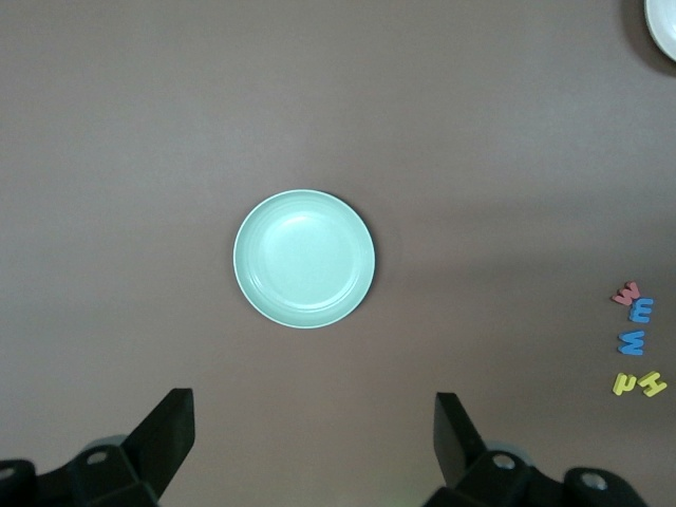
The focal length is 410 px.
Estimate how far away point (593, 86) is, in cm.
54.5
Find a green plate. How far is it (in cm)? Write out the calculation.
Pixel: (303, 261)
Edges: (254, 209), (354, 309)
Span in the image = sqrt((354 - 254)^2 + (309 - 209)^2) = 141 px
Real span: about 20.0 cm
Depth = focal length * real span / span in the image = 410 * 20.0 / 141 = 58.2 cm
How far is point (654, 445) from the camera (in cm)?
64.3
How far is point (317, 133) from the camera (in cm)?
56.8
